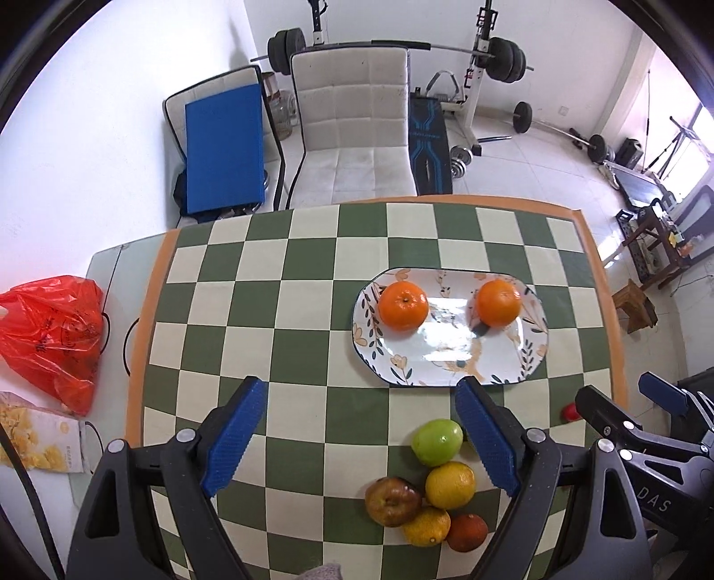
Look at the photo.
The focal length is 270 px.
To drag a selection box from the center of the orange @ x=402, y=304 to the center of the dark red apple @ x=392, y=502 in top-origin pixel coordinates, would the y displacement be negative or positive?
positive
If a slot were just wide enough for the dark red apple to pass through, could the floral ceramic plate @ x=452, y=347 pass through it too?
no
In a smallest-to-largest lineup, would putting the dark red apple before the floral ceramic plate @ x=452, y=347 be a mistake?
no
Rotate this image 180 degrees: would the dark red apple then appear higher than the orange @ x=402, y=304?
yes
